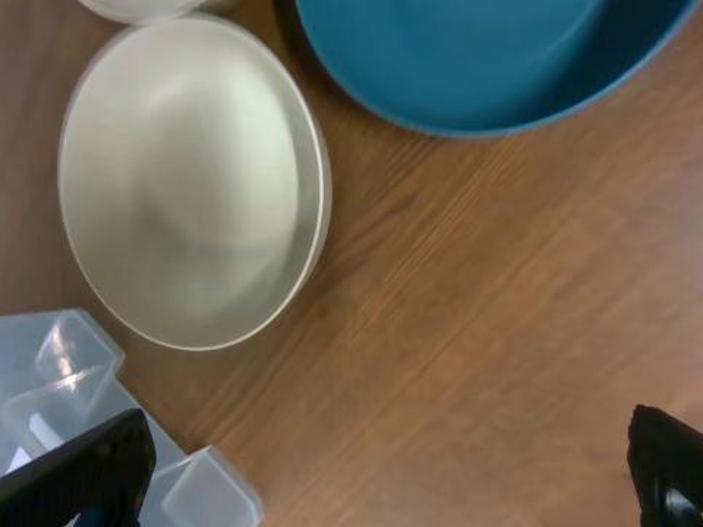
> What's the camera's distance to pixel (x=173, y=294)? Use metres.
Approximately 0.344 metres
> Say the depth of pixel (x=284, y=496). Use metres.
Approximately 0.351 metres
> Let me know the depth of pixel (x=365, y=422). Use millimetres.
Approximately 317 millimetres
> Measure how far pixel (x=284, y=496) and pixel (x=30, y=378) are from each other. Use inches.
Approximately 7.5 inches
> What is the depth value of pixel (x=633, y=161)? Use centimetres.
Approximately 23.6 centimetres
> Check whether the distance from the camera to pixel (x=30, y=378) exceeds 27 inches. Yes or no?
No
